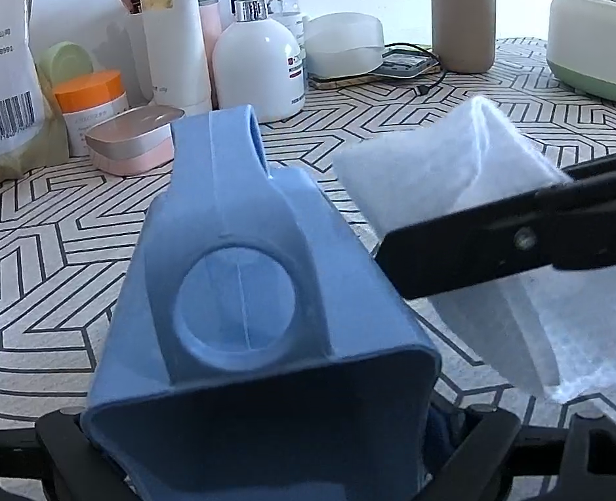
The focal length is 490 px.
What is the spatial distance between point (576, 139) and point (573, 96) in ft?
0.458

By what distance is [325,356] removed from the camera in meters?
0.076

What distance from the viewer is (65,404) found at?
161 millimetres

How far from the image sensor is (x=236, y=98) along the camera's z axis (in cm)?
37.9

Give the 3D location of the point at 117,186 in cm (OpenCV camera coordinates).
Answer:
(-12.8, -4.4, 31.4)

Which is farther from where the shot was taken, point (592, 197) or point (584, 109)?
point (584, 109)

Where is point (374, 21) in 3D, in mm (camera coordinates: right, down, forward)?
(68, -224, 442)

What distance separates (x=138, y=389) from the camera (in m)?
0.073

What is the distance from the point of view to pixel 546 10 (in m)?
0.688

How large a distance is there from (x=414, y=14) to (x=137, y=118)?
0.425 meters

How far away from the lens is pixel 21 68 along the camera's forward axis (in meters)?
0.304

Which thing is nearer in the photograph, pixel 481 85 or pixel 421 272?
pixel 421 272

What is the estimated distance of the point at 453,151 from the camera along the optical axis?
0.126 metres

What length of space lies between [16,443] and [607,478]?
0.109m

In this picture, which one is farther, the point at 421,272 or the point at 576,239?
the point at 421,272

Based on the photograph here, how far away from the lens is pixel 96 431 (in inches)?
2.86

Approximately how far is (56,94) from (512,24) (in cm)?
66.6

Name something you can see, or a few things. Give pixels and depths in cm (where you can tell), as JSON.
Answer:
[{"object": "blue plastic container", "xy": [242, 286]}, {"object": "wipe", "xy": [482, 195], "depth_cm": 12.5}, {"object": "pink case", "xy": [137, 138], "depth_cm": 31.7}, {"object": "beige holder", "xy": [461, 22], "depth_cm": 47.1}, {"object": "orange-lidded jar", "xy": [88, 102], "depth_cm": 34.9}]
